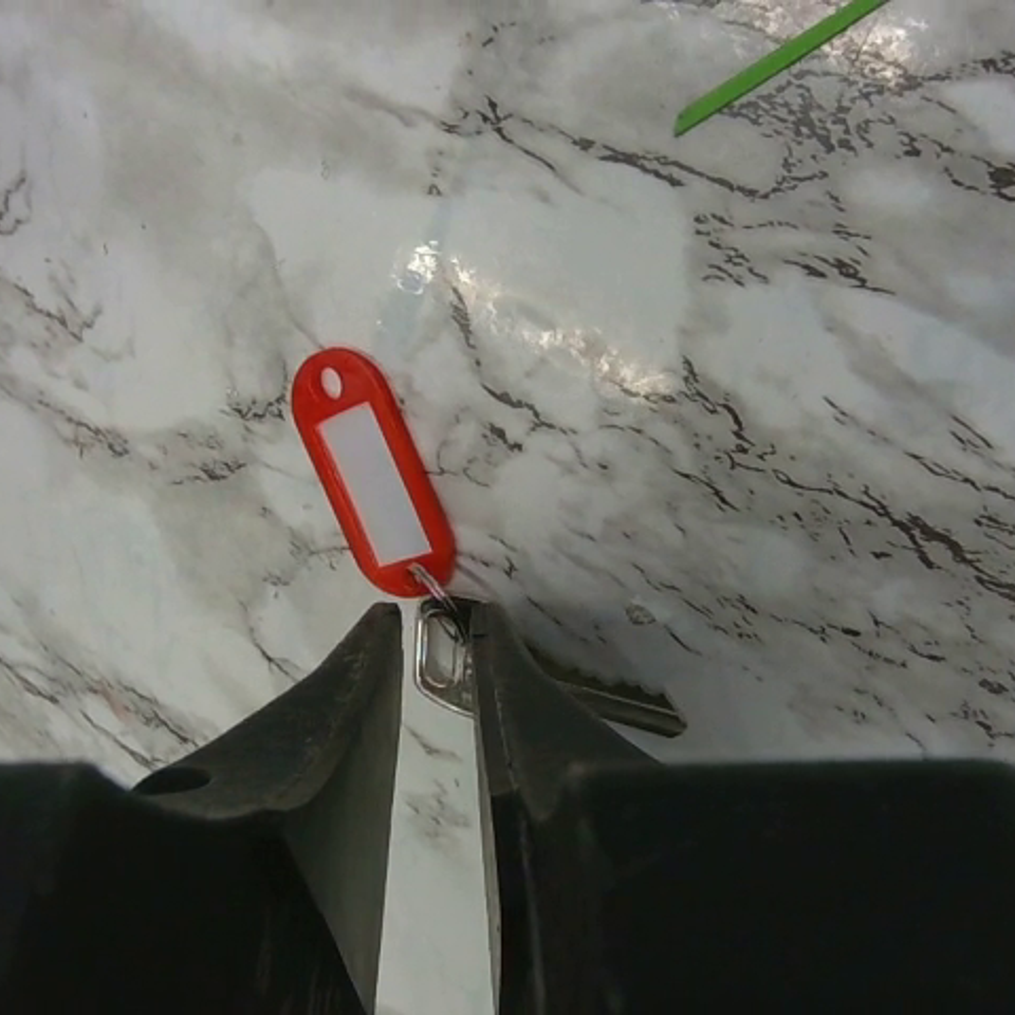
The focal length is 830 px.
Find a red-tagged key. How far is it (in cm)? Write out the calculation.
Pixel: (347, 417)
Edge pixels: (320, 351), (422, 593)
Apparent span = √((422 − 320)² + (593 − 351)²) = 263 px
Actual span ≈ 4.9 cm
Depth = focal length × actual span / apparent span = 830 × 4.9 / 263 = 15.5 cm
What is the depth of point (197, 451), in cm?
17.9
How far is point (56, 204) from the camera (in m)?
0.174
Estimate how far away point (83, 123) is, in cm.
16.3
